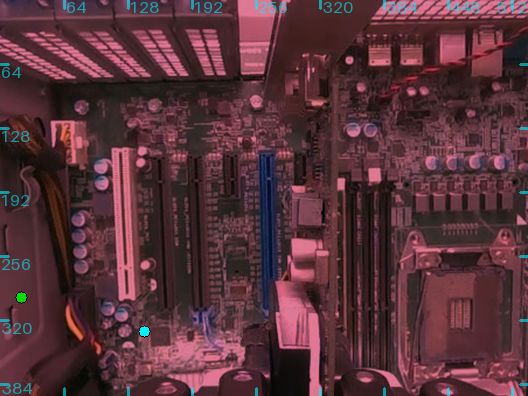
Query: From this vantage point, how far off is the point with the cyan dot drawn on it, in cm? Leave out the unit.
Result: 27.2
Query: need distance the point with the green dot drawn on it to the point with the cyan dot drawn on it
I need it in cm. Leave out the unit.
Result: 7.4
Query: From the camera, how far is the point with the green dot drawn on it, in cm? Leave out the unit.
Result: 22.4
